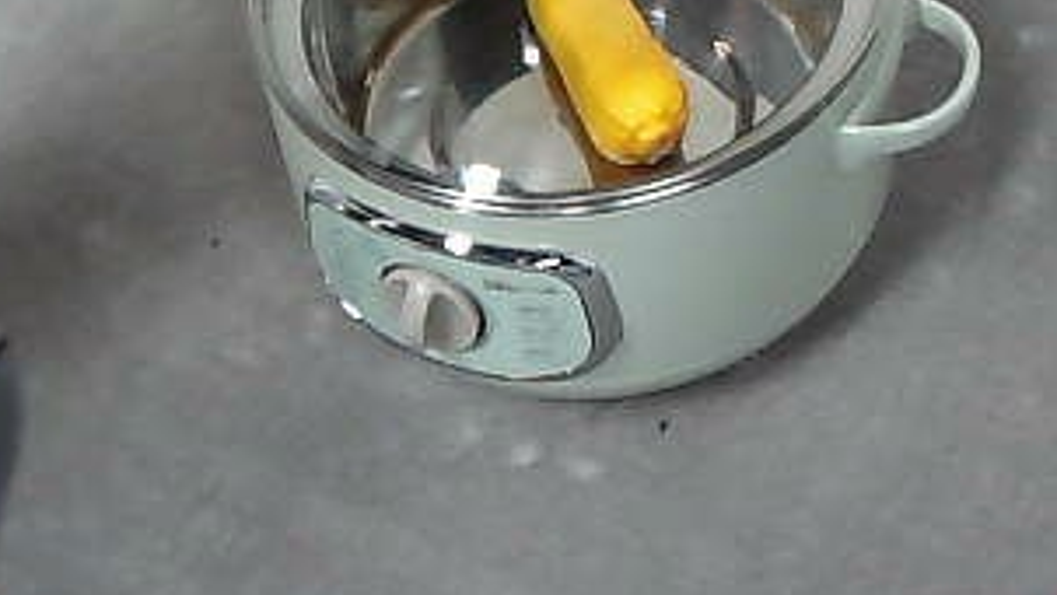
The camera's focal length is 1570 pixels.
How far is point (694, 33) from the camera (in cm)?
67.5
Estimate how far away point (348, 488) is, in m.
0.593
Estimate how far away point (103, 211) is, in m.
0.691
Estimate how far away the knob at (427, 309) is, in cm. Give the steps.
Real size ~ 3.6 cm
Opposite edges: (383, 295), (480, 327)
Size in pixels = sqrt((480 - 383)**2 + (327 - 295)**2) = 102 px
Distance = focal length * real size / size in pixels = 1570 * 3.6 / 102 = 55.4 cm
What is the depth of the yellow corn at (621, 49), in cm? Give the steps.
Real size ~ 3.9 cm
Opposite edges: (562, 78), (654, 34)
Size in pixels = sqrt((654 - 562)**2 + (78 - 34)**2) = 102 px
Distance = focal length * real size / size in pixels = 1570 * 3.9 / 102 = 60.0 cm
